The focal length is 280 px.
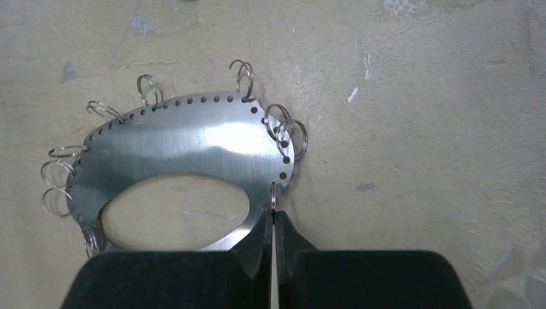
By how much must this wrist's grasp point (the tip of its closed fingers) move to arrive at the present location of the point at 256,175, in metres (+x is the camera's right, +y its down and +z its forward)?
(-0.011, -0.016, 0.022)

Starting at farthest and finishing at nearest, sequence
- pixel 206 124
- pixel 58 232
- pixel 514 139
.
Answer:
pixel 58 232
pixel 206 124
pixel 514 139

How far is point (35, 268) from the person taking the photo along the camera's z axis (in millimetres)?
211

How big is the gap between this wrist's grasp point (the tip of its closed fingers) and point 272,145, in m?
0.039

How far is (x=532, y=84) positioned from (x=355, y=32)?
9.4 cm

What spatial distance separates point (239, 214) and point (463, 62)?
0.501 feet

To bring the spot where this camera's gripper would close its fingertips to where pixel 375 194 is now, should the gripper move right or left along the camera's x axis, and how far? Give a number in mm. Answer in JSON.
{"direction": "right", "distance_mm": 56}

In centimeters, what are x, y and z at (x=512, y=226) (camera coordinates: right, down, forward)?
(11.7, 3.4, 13.8)

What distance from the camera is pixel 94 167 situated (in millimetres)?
199

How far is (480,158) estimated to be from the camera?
14.3 cm

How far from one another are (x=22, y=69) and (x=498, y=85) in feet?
1.105

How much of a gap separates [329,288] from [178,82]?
187 mm

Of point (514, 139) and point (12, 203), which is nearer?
point (514, 139)

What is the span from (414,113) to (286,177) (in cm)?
7.9

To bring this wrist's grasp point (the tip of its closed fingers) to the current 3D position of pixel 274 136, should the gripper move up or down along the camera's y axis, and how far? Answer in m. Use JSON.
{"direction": "up", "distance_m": 0.039}

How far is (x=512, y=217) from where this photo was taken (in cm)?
13.8

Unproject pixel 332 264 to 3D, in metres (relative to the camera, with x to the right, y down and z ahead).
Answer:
(0.007, 0.013, 0.034)

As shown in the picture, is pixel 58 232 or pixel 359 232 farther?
pixel 58 232

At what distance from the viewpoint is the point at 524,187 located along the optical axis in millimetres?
138

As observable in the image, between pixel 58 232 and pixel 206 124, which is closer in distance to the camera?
pixel 206 124

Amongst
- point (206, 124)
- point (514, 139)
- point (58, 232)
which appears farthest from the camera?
point (58, 232)

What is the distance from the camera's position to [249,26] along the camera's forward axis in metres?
0.180

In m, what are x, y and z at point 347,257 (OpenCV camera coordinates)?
(0.008, 0.012, 0.034)

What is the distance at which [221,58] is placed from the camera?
0.601ft

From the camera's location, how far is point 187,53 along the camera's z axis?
0.623ft

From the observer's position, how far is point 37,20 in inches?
8.92

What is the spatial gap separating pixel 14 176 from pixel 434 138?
30.6 cm
